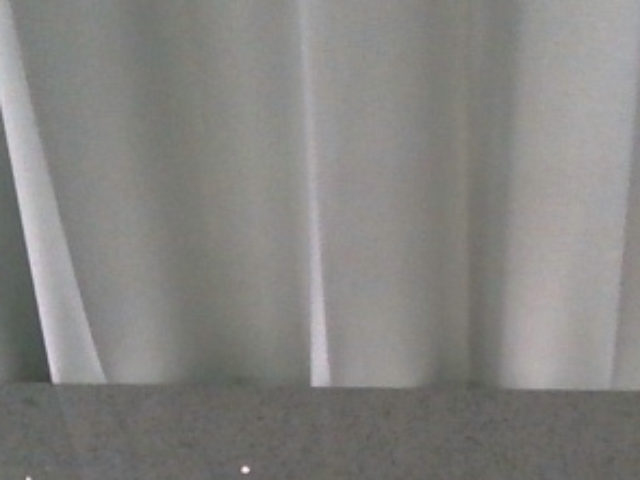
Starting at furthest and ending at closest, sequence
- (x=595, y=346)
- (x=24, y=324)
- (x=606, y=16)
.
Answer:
(x=24, y=324), (x=595, y=346), (x=606, y=16)

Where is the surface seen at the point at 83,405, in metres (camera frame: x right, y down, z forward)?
(-0.172, 0.122, 0.644)

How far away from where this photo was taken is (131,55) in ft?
1.860

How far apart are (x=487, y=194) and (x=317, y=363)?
0.588 ft

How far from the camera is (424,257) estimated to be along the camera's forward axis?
59.9 cm

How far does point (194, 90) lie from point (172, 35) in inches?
1.46

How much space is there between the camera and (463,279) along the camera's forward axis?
62.0 cm

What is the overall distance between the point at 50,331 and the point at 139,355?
2.59 inches

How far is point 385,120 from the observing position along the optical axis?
0.552 meters

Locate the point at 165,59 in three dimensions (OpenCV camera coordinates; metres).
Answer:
(-0.097, -0.114, 0.577)

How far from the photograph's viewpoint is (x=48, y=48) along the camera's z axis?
550 mm

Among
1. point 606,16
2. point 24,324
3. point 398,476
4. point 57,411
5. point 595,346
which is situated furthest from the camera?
point 24,324

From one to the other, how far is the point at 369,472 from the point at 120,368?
0.727 ft

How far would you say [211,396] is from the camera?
64.1 cm

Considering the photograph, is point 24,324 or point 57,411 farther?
point 24,324

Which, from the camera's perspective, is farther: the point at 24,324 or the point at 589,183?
the point at 24,324

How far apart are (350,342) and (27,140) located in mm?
252

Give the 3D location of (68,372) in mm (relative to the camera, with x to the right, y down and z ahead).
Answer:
(-190, 102, 672)

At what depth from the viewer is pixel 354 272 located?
59.9 centimetres

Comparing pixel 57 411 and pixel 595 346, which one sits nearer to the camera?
pixel 595 346

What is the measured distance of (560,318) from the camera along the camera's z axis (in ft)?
1.959

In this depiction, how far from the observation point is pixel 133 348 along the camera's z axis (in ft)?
2.160

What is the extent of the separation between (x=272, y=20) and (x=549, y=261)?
0.241 metres
